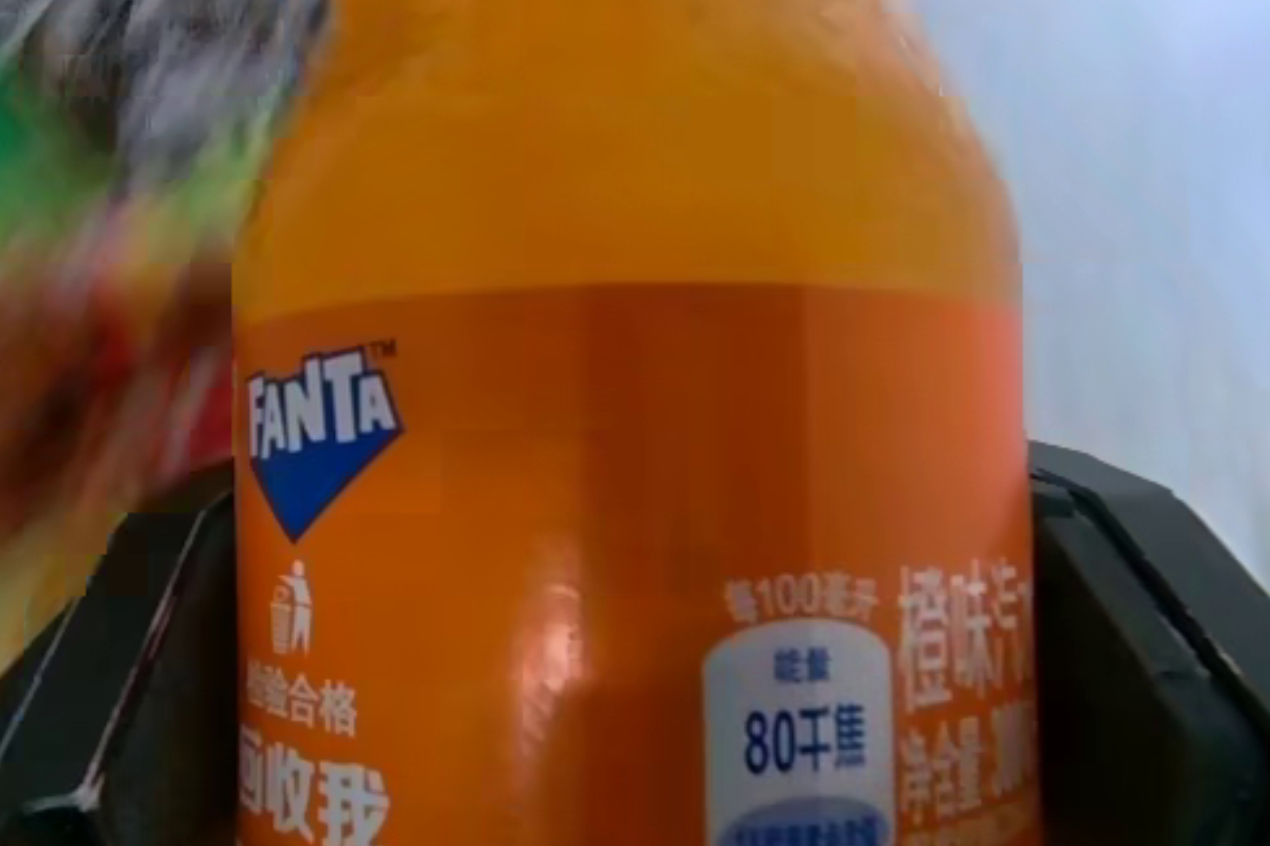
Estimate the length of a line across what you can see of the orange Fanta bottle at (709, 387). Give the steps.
Physical span: about 5.4 cm
Edges: (238, 387), (1021, 387)
Apparent span = 1021 - 238 = 783 px
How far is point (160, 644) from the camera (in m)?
0.07
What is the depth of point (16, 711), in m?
0.06
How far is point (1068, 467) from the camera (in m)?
0.08
